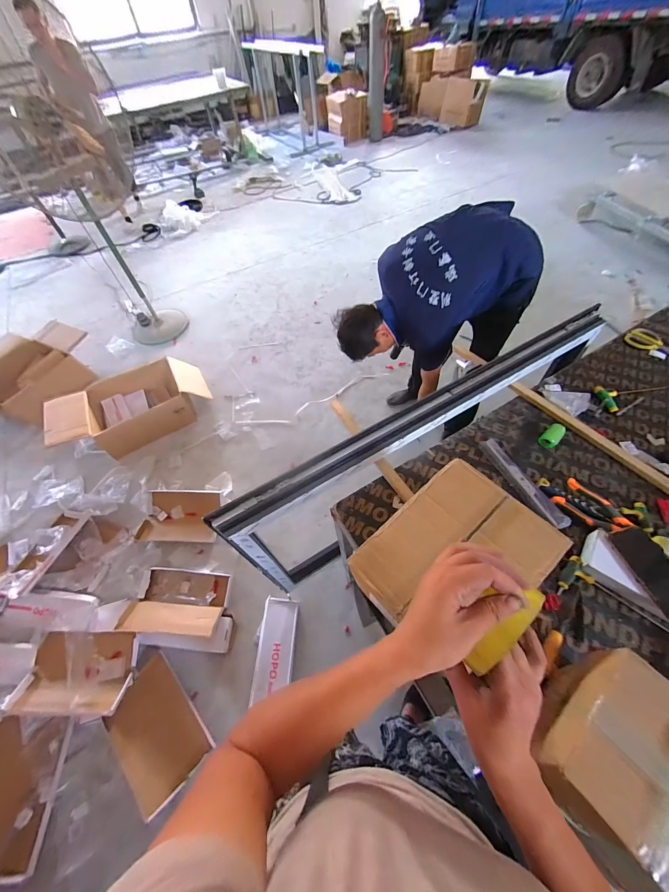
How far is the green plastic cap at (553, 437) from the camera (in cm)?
79.9
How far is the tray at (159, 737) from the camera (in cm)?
115.9
